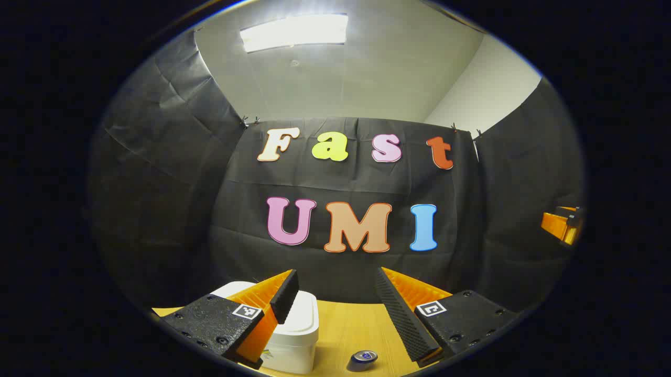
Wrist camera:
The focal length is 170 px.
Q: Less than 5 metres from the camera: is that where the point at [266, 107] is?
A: yes
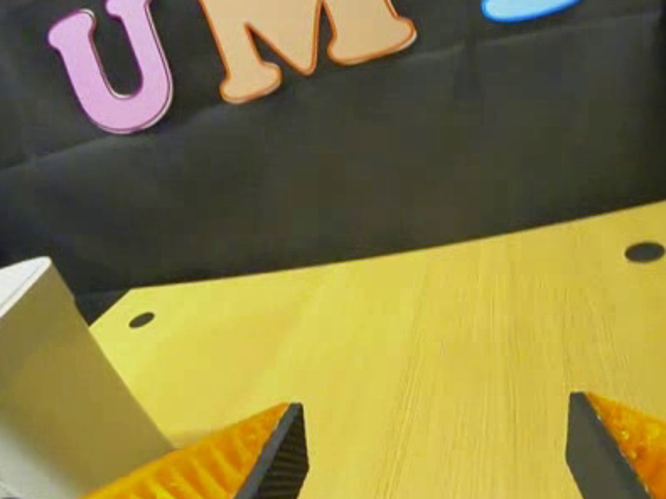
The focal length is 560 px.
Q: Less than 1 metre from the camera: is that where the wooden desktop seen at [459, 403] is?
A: yes
